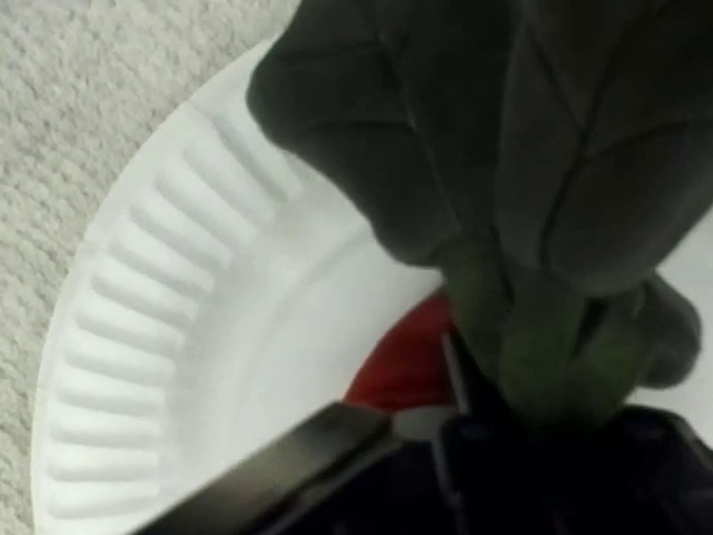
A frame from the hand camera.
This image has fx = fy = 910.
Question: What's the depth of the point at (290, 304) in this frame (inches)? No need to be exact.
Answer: 8 inches

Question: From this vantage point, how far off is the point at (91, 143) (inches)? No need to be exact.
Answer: 8 inches

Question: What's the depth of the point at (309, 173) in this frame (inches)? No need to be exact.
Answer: 8 inches

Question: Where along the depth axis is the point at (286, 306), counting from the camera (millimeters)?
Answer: 214 millimeters

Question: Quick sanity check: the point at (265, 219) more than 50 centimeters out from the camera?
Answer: No

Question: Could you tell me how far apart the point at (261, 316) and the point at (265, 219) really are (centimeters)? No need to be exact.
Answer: 2 centimeters

